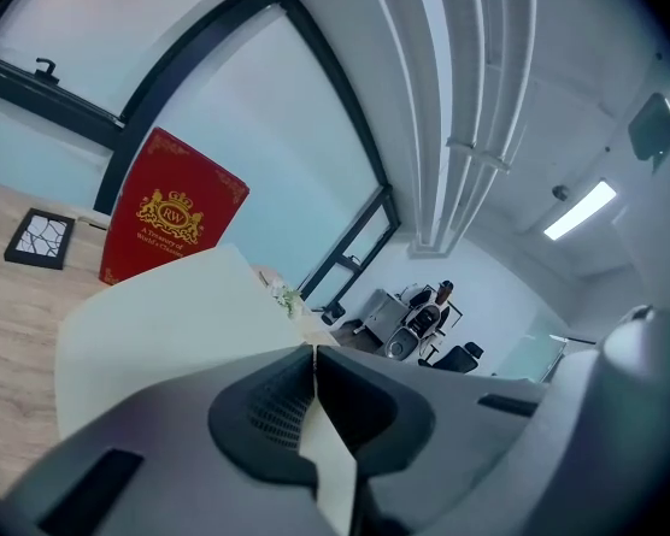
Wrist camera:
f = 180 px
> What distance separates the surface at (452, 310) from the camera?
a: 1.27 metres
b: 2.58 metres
b
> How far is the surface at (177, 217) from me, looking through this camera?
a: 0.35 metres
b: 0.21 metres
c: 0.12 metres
b
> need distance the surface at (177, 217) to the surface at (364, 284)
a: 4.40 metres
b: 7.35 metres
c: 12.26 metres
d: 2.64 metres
d
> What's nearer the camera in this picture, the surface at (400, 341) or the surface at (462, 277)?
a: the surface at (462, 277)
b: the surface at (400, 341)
b
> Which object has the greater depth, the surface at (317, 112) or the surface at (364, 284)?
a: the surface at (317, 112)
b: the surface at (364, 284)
b
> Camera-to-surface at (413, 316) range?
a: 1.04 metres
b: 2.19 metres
b
